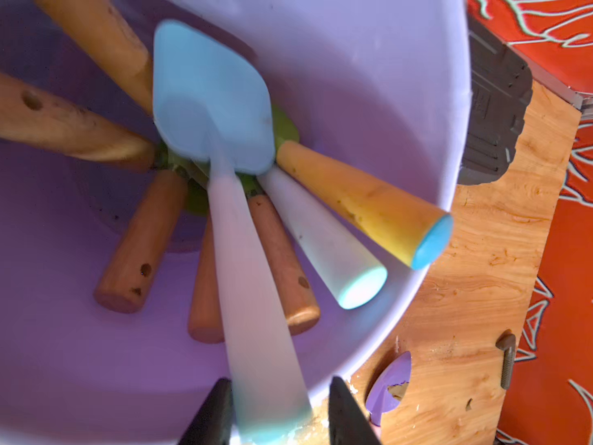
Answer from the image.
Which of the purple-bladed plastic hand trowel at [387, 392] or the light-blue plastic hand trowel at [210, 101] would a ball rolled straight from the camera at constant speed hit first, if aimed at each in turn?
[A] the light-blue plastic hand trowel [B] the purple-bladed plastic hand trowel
[A] the light-blue plastic hand trowel
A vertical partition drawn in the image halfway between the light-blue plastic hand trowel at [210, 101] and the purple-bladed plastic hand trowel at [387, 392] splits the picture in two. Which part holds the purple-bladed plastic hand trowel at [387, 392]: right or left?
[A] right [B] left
[A] right
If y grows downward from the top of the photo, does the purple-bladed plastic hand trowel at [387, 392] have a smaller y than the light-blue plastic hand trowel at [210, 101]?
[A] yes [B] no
[B] no
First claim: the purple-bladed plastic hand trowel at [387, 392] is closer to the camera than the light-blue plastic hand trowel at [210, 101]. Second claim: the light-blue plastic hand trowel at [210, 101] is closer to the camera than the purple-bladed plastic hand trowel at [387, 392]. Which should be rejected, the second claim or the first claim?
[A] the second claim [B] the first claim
[B] the first claim
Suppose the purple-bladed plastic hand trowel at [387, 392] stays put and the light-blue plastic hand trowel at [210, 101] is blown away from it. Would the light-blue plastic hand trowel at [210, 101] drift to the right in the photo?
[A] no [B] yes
[A] no
